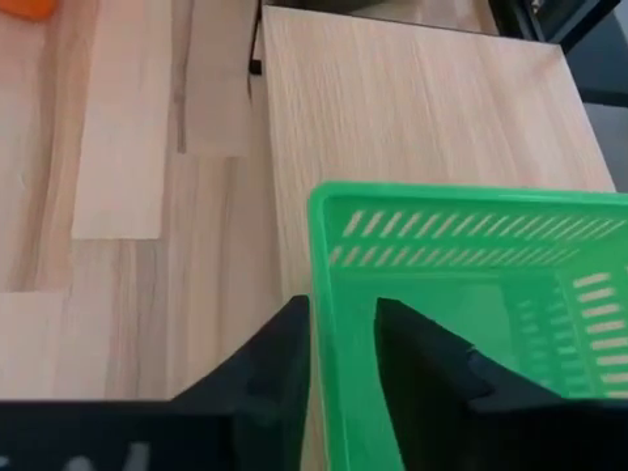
Operator: How far from the camera would you say the green basket at (506,308) is? Give it in millimetres. Number only.
Robot: 201
Operator: distance from camera to the spot at (414,172)? Give it in millimetres. Number only.
Robot: 210
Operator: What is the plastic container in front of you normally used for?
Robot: It is normally used for holding, storing or carrying things.
Operator: Which of the spot at (124,155) and the spot at (602,47) is the camera farther from?
Robot: spot at (602,47)
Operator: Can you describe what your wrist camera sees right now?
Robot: I see a bright green plastic basket with slotted sides, which looks empty in the part I can see, resting on a pale wooden surface. Around it is more light wood in plank-like strips, with a bit of something orange in the top left corner. My dark gripper fingers reach in from the bottom of the view.
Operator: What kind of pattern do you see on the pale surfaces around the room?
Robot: Wood grain
